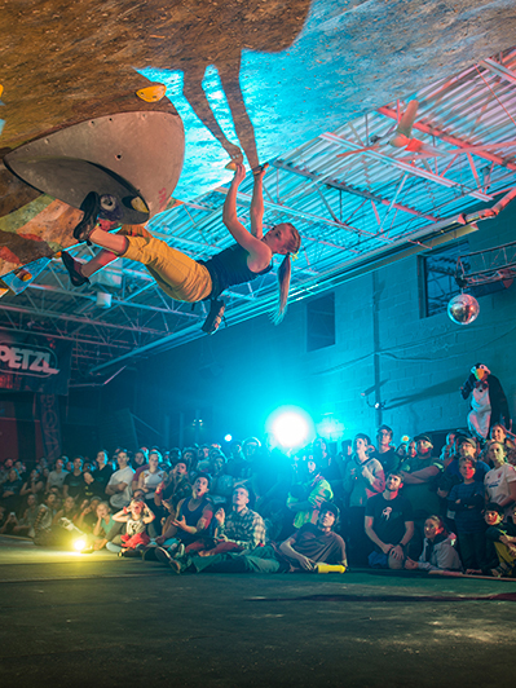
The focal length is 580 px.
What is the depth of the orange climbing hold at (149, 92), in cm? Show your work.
Endpoints: (137, 97), (166, 86)
Real size ≈ 14.1 cm
Size in pixels = √((166 - 137)² + (97 - 86)²) = 31 px
Depth = focal length · real size / size in pixels = 580 · 14.1 / 31 = 263.8 cm
